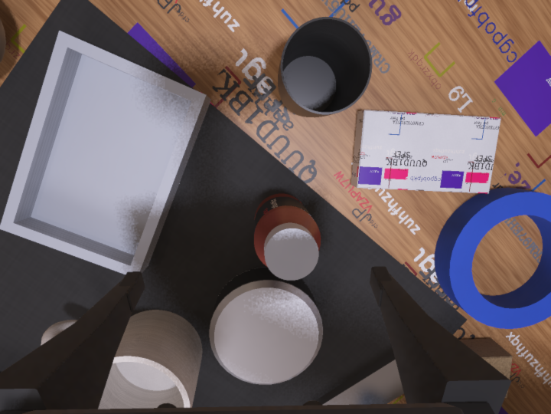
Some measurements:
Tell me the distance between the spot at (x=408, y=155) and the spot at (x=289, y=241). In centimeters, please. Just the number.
12.4

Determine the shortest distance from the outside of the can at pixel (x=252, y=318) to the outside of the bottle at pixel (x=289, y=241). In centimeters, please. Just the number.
1.8

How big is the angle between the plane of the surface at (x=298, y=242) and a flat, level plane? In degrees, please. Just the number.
0

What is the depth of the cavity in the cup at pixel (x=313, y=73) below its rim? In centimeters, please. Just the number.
7.0

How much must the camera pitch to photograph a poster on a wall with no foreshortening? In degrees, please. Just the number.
79

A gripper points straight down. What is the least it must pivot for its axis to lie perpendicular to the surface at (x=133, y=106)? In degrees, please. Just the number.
0

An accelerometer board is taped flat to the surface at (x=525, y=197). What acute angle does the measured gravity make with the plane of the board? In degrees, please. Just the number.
90

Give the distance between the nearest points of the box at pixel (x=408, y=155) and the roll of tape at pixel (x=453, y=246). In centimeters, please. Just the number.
0.4

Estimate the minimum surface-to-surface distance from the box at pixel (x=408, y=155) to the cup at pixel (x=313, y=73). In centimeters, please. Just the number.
2.0

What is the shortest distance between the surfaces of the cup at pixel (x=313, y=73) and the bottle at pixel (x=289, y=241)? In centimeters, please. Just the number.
5.7

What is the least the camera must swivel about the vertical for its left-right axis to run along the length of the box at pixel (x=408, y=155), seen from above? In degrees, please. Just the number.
3

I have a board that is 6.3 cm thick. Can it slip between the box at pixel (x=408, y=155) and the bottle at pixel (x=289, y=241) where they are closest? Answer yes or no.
No.

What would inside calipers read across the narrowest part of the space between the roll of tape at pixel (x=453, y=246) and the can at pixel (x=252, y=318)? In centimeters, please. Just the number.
10.4

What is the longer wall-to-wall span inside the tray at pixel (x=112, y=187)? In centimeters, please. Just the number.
12.4

